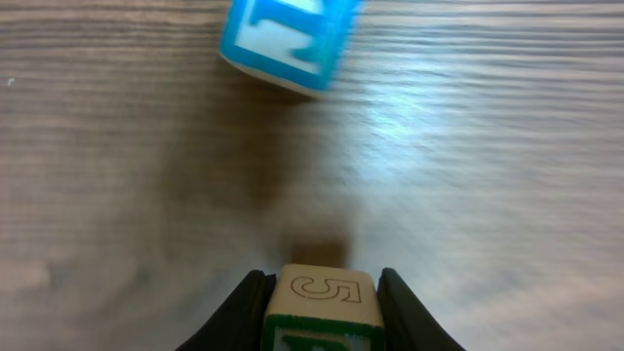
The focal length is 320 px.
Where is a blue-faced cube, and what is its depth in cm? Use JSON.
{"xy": [285, 35], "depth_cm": 8.2}
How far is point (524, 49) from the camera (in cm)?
11.2
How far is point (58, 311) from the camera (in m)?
0.13
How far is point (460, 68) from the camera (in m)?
0.11
